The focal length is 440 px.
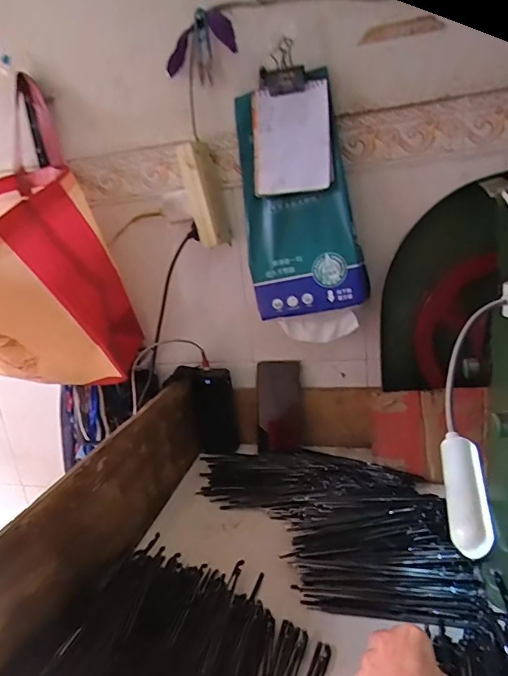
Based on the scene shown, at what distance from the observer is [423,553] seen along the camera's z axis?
0.50 m

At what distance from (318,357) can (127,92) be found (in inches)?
20.46

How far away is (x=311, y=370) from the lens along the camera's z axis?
767mm

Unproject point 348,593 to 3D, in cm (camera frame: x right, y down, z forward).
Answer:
(10.1, 27.5, 47.5)

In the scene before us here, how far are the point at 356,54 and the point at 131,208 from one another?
410 mm

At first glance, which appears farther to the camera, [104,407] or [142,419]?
[104,407]

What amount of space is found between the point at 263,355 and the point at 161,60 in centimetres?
48.5

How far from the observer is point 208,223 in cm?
66.7

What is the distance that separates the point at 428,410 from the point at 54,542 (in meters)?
0.49

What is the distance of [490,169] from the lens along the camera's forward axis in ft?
2.04

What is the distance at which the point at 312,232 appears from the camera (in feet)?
2.04

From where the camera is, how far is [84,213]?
673 millimetres

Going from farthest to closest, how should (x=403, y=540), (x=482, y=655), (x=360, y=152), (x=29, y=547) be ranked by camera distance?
(x=360, y=152) → (x=403, y=540) → (x=29, y=547) → (x=482, y=655)

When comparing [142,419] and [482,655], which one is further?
[142,419]

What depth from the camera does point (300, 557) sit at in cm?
52.1

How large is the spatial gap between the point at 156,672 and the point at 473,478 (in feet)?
1.06

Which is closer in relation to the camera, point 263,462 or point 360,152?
point 360,152

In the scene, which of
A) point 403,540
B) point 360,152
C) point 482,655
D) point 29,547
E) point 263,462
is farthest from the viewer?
point 263,462

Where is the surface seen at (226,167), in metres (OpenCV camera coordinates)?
(-0.042, -0.264, 0.686)

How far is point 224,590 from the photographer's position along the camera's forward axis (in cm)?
49.0

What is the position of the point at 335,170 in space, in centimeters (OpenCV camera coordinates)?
(11.0, -22.8, 60.5)

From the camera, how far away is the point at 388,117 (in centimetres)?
58.7

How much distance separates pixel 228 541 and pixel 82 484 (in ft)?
0.66
